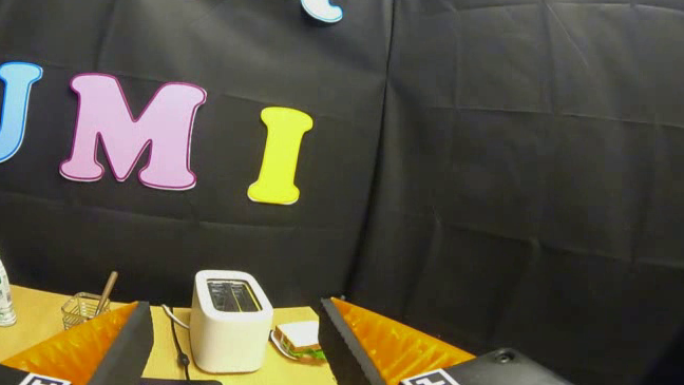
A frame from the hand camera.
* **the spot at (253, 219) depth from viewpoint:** 976 millimeters
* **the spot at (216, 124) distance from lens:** 877 millimeters
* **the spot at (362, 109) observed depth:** 1160 millimeters
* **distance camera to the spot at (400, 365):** 100 millimeters
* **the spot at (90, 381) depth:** 65 millimeters
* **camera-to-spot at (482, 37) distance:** 1000 millimeters
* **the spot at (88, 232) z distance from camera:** 707 millimeters
